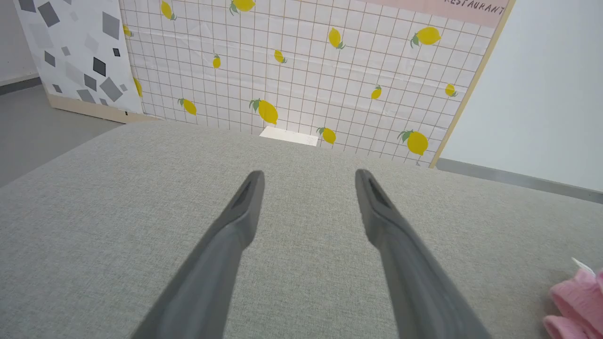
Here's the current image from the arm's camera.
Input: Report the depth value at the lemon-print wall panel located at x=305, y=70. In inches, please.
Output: 29.3 inches
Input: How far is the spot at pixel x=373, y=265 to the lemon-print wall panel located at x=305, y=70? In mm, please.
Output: 663 millimeters
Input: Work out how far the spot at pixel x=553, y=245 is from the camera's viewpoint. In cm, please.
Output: 26.2 centimeters
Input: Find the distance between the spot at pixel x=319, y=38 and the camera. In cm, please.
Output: 69.0 centimeters
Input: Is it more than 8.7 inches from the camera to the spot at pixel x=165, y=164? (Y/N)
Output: Y
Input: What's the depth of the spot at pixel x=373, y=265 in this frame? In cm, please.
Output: 20.8 centimeters
